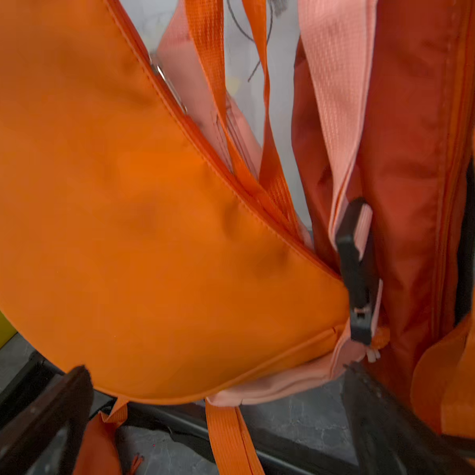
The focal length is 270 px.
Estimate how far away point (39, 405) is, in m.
0.073
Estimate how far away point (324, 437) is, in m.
0.335
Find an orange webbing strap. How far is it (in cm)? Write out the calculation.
Pixel: (236, 459)
Edge pixels: (211, 447), (248, 433)
Apparent size = √((248 - 211)² + (447 - 433)²) = 40 px
Physical size ≈ 4.7 cm
Depth = focal length · physical size / apparent size = 270 · 4.7 / 40 = 31.7 cm
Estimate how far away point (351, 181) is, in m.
0.145
